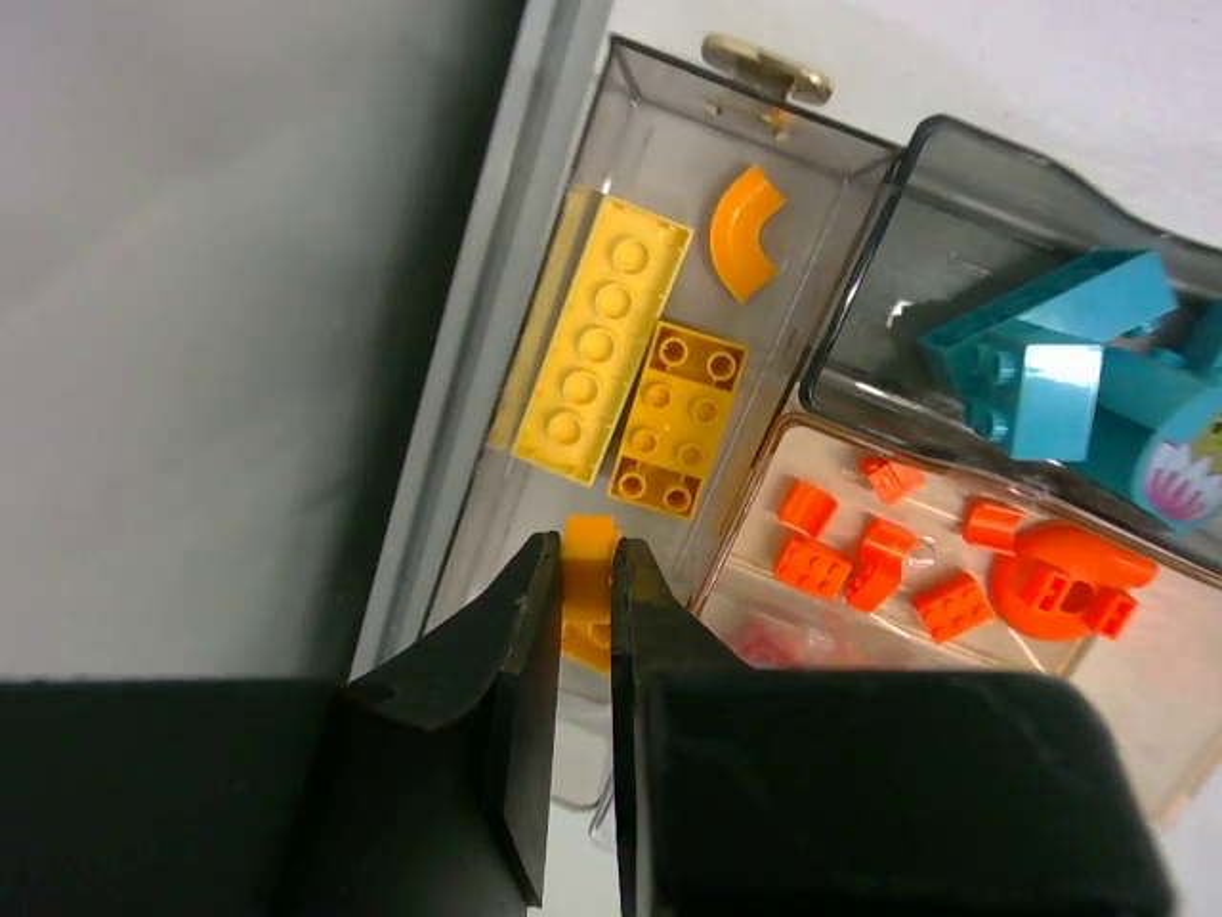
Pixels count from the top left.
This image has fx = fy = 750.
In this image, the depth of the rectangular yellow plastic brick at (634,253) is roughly twenty-five centimetres.
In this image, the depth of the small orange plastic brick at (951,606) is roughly twenty-seven centimetres.
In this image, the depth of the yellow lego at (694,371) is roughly twenty-five centimetres.
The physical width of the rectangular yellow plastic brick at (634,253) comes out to three centimetres.
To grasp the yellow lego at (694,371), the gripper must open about three centimetres.
